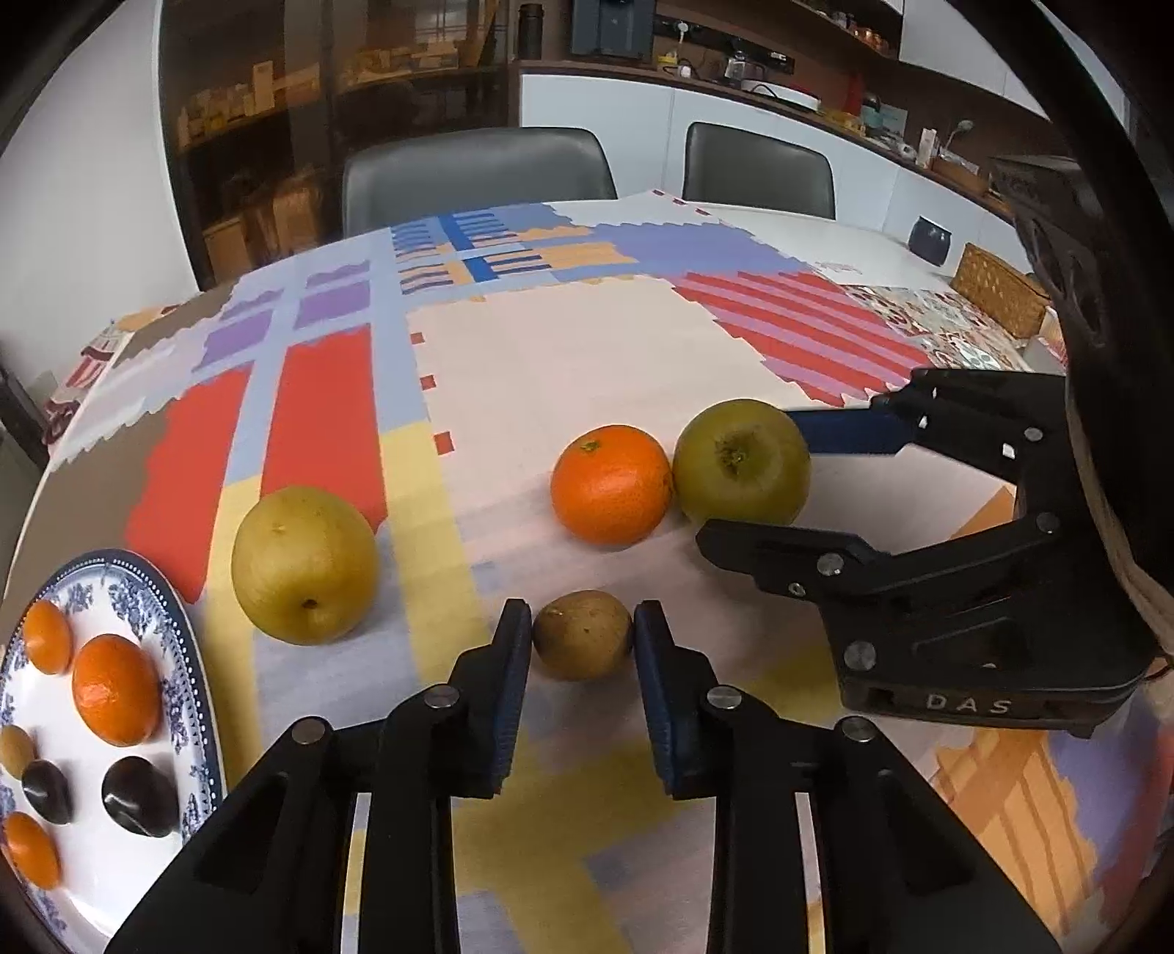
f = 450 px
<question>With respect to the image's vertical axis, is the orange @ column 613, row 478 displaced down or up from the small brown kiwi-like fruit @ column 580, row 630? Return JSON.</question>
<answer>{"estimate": "up"}</answer>
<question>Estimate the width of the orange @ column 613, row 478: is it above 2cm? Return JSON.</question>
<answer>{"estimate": true}</answer>
